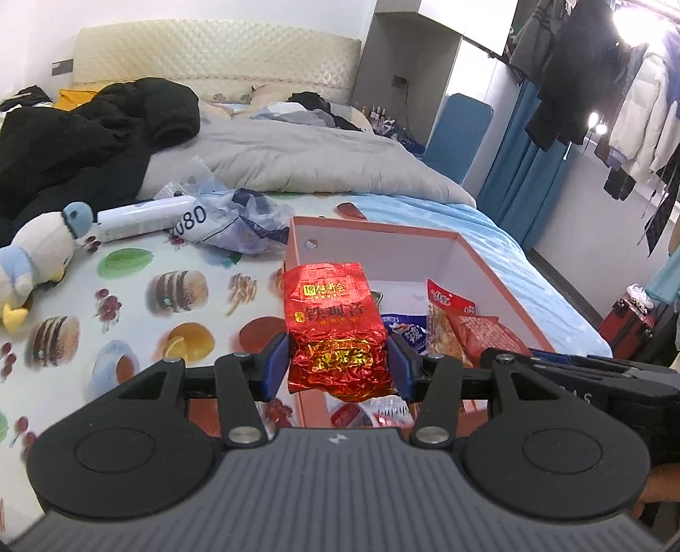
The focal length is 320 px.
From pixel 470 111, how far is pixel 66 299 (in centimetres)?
190.3

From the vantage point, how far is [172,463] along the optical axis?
0.150 ft

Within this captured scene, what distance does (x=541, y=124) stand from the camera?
112.0 centimetres

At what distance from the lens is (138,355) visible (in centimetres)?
33.3

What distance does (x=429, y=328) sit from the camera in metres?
0.404

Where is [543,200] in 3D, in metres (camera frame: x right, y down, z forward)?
(1.440, -0.468, 1.886)

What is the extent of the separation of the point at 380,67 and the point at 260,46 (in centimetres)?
80.7

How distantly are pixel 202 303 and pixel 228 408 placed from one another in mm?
404

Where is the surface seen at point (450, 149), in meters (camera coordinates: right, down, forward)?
(0.652, -0.689, 1.706)

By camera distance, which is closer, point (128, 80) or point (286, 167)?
point (286, 167)

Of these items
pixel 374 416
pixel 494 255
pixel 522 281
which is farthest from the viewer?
pixel 494 255

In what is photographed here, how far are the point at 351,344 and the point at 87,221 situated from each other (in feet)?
1.662

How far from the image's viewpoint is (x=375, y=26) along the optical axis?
5.268ft

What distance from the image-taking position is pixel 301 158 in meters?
0.808

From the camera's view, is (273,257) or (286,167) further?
(286,167)

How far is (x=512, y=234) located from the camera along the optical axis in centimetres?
213.7

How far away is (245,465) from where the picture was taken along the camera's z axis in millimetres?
50

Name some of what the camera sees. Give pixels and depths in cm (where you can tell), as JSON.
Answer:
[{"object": "crumpled plastic bag", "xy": [242, 221], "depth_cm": 50.7}, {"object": "black coat", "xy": [85, 140], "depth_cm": 47.3}, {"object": "shiny red foil tea packet", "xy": [336, 327], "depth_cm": 15.6}, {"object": "white tube", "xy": [145, 219], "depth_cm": 49.5}, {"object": "grey duvet", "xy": [298, 157], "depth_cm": 80.9}, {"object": "plush penguin", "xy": [34, 263]}]
